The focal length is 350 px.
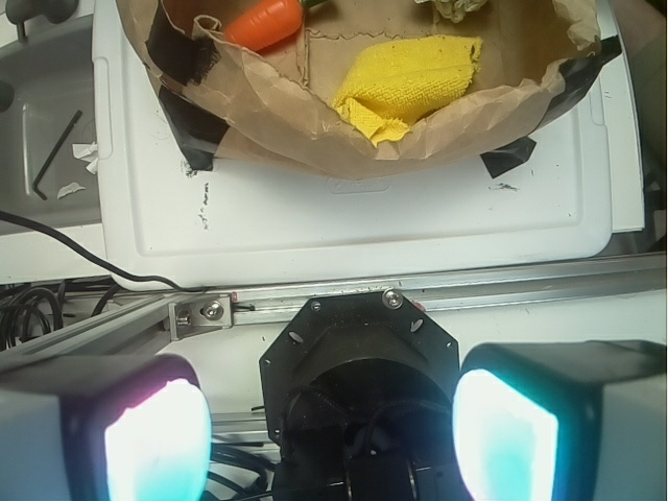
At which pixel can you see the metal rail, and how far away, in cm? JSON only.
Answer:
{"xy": [416, 295], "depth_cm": 27.6}

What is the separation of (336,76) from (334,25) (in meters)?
0.043

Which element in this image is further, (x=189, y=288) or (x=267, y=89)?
(x=189, y=288)

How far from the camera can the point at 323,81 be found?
270 millimetres

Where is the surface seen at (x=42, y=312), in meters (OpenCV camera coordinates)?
(-0.258, 0.054, 0.305)

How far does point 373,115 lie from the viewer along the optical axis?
253 mm

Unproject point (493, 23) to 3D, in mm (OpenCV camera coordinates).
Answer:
(140, -184, 257)

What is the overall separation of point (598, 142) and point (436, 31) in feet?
0.536

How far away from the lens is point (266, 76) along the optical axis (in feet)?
0.508

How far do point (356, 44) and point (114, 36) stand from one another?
21.1cm

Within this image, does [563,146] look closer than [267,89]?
No

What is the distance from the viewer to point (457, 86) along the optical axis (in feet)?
0.807

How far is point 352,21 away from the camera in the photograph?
0.880 feet

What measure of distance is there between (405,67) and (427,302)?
0.180 meters

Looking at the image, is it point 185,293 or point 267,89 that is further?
point 185,293

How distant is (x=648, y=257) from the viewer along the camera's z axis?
26.6 cm

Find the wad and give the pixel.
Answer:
[456, 9]

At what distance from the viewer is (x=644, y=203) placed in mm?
266

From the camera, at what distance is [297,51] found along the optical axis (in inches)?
10.57
